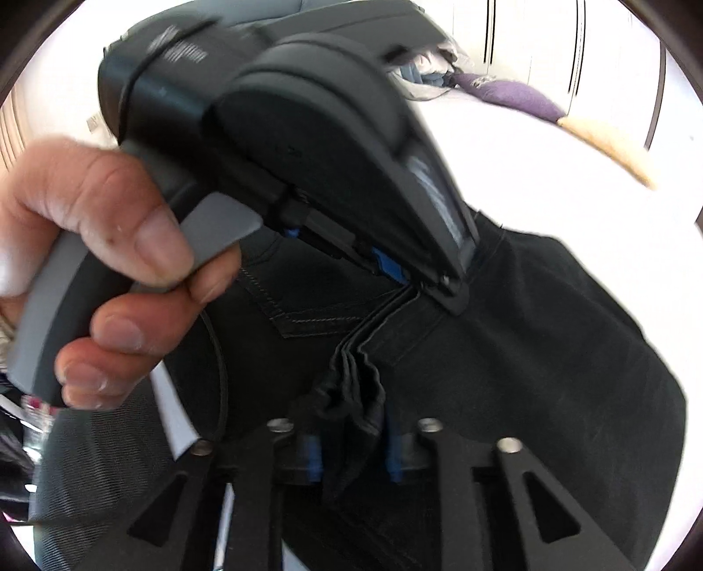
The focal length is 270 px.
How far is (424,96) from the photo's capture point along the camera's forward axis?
2.232 ft

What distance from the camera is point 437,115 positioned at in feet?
1.849

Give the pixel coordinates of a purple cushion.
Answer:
(514, 97)

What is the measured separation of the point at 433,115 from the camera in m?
0.563

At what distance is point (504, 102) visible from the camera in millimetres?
631

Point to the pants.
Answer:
[549, 352]
